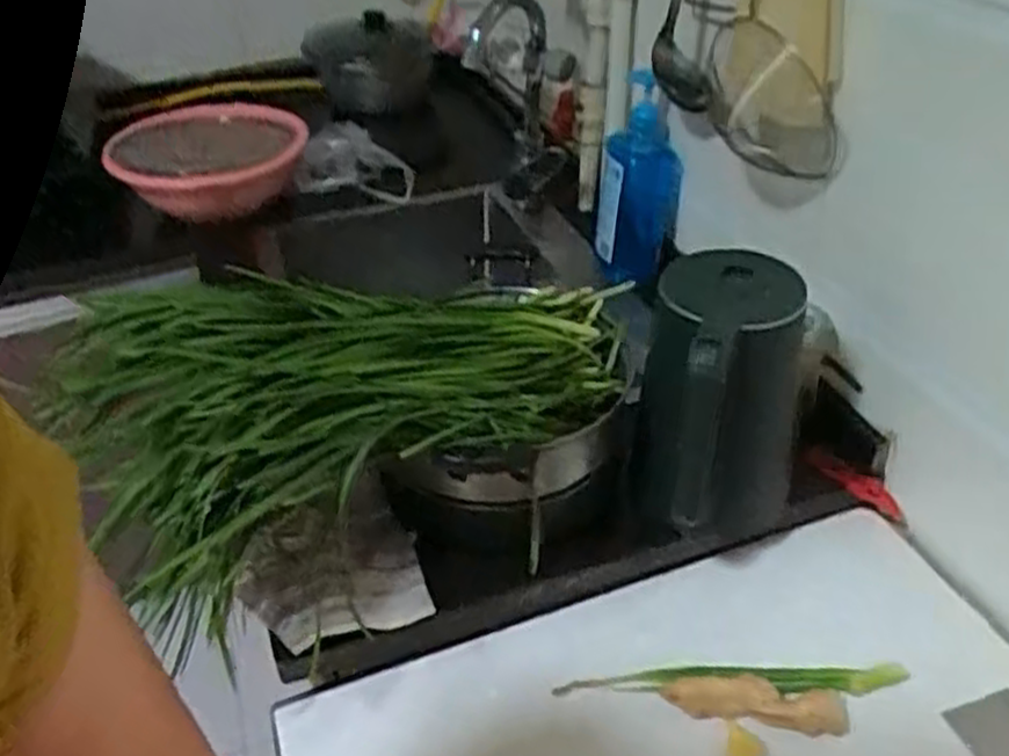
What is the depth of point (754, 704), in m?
0.701
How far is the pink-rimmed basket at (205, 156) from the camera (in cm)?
140.9
